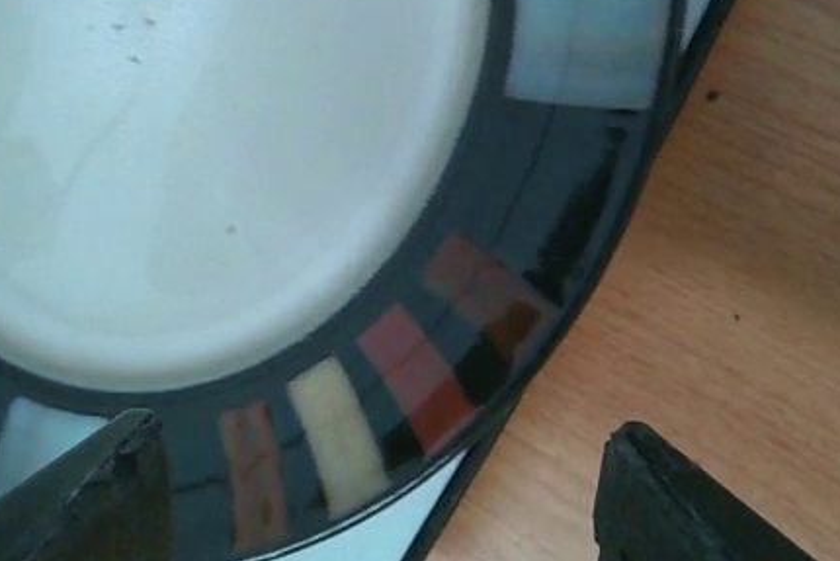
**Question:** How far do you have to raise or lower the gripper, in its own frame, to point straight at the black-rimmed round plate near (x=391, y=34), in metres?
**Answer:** up by 0.029 m

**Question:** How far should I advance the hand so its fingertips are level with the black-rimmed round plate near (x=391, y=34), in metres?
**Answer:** 0.079 m

